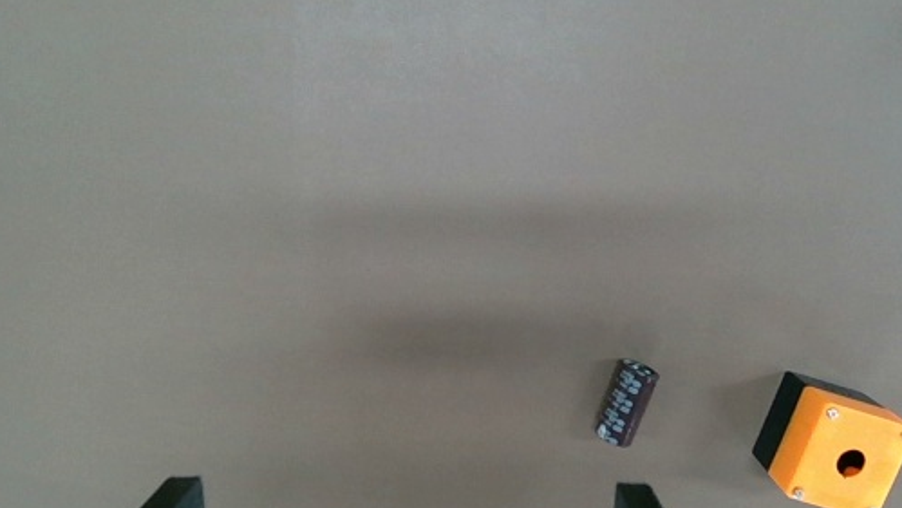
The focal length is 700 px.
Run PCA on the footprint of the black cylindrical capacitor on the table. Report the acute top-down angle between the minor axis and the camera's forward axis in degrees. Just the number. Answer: 71
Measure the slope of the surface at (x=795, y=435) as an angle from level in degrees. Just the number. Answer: 88
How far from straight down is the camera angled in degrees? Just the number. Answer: 12
